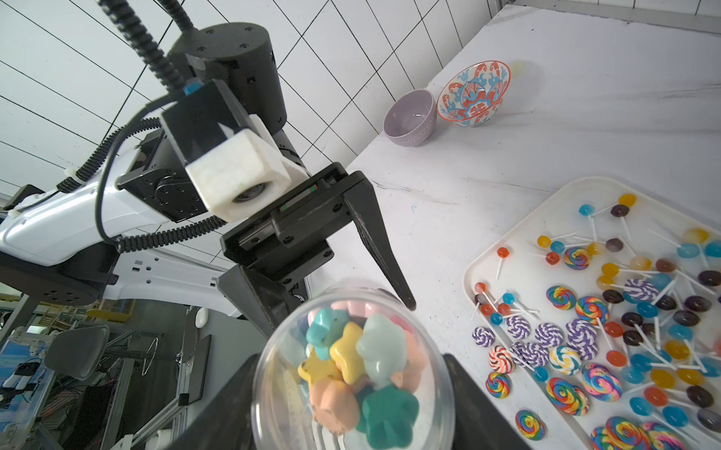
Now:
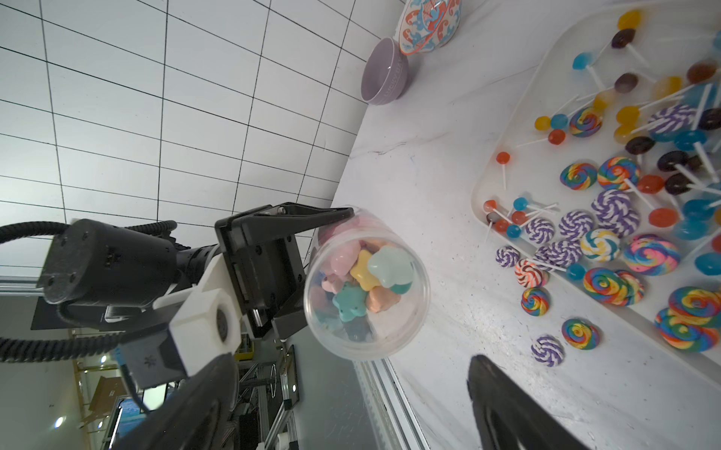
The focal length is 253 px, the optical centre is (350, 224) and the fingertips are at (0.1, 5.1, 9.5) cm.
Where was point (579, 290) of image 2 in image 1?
[540, 390]
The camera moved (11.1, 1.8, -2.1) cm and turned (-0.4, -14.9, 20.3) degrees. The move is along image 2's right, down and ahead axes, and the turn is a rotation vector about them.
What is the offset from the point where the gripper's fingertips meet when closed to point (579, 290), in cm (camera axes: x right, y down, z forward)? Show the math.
Same point in image 1: (540, 390)
Lens distortion: small
With the camera's turn undone = (540, 390) rotated by (0.4, 14.9, -20.3) degrees = (739, 327)
Parallax in x = 739 - 579 = 160 px
Pixels from centre = 739 - 350 = 389 px
Depth = (focal length * move right - pixels from centre * move ahead) / parallax = (253 * 11.1 - 389 * (-2.1)) / 160 = (2808.3 - (-816.9)) / 160 = 3625.2 / 160 = 22.7 cm
Right of the camera ~ 20.7 cm
Down from the camera ~ 5.5 cm
Offset = (right, down, depth) - fingertips = (20.7, 5.5, 22.7) - (0.1, 5.1, 9.5) = (20.6, 0.4, 13.2) cm
Would the fingertips close on that exact spot? no
